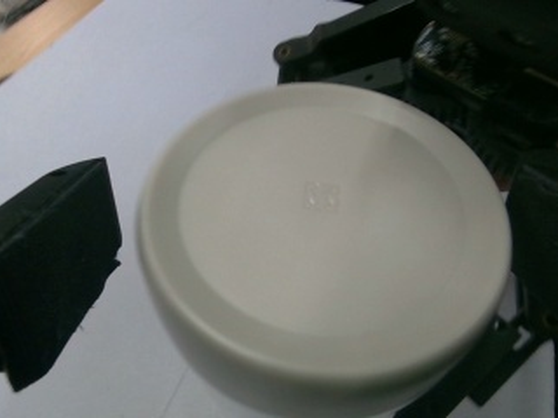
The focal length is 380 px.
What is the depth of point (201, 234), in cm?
7.7
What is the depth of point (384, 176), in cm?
8.4
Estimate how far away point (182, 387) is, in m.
0.217
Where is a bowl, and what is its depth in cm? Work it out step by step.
Location: (325, 235)
Endpoints: (140, 250), (510, 250)
Apparent span = 510 − 140 = 370 px
Real span ≈ 7.1 cm
Depth = focal length × real span / apparent span = 380 × 7.1 / 370 = 7.3 cm
